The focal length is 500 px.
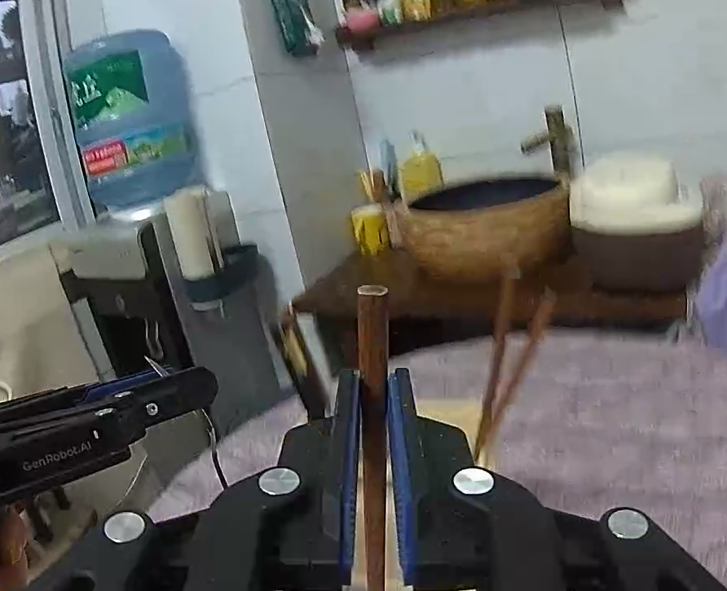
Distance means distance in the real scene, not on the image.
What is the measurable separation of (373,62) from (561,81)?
1.642ft

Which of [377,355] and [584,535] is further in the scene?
[377,355]

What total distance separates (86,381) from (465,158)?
113.4 cm

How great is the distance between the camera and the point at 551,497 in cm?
41.9

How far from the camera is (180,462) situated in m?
1.187

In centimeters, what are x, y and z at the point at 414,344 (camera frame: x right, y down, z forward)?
(13.1, 12.7, 128.7)

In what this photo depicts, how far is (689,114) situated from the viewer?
933mm

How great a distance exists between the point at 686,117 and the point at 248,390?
1254 millimetres

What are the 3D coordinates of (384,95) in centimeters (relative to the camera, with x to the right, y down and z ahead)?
(5.5, -53.5, 127.0)

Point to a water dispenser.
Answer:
[127, 121]

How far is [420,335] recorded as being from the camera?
1286 millimetres

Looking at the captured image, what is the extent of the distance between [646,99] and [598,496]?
3.173 feet

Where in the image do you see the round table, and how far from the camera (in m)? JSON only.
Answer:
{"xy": [698, 465], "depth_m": 0.382}

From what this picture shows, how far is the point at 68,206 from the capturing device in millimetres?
1105

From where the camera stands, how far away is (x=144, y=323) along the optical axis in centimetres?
108.0

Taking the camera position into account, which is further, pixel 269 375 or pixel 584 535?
pixel 269 375

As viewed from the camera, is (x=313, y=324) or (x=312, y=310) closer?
(x=312, y=310)

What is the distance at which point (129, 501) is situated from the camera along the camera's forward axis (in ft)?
3.944

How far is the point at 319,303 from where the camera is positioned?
105.2cm

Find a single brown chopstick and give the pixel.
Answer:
[372, 547]
